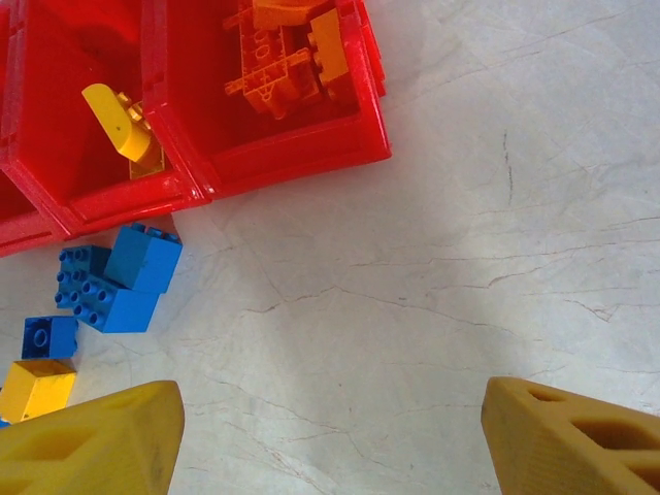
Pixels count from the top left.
1. camera to the point at column 512, row 58 distance pls
I need it in cm.
Maybe 24.3cm.
2. Which is closest to the camera between the point at column 302, row 89 and the point at column 162, row 89?
The closer one is the point at column 162, row 89.
3. Guess how far the point at column 323, row 442 is from the lens. I need it in cm.
The depth is 24.2cm.
4. Estimate how far the point at column 302, row 89 lies from the point at column 162, row 89 in the physical scene. I need it in cm.
About 8.8cm, straight-line.
5. From this vantage point, how far off is the point at column 518, row 99 (cm)?
It's roughly 23.7cm from the lens.
6. How far away from the viewer does the point at column 184, row 460 sit (cm)?
Around 27.2cm.
7. Does the point at column 442, row 109 lie beyond 43cm of the camera? Reply YES or NO.
NO
